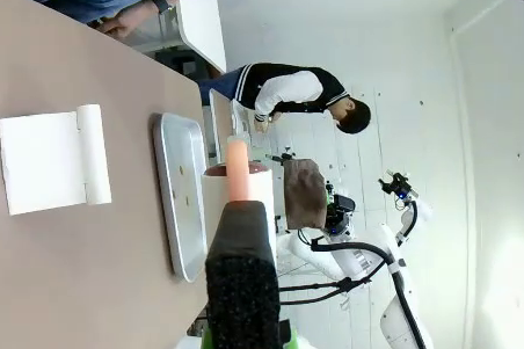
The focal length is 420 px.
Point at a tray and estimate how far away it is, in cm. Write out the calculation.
Position in the image: (177, 136)
Endpoints: (175, 115), (194, 278)
Span in the image = sqrt((194 - 175)^2 + (278 - 115)^2) = 164 px
Actual span: about 36.5 cm
Depth = focal length * actual span / span in the image = 420 * 36.5 / 164 = 93.5 cm
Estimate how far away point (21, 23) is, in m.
0.429
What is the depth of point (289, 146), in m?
3.593
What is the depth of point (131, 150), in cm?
72.0
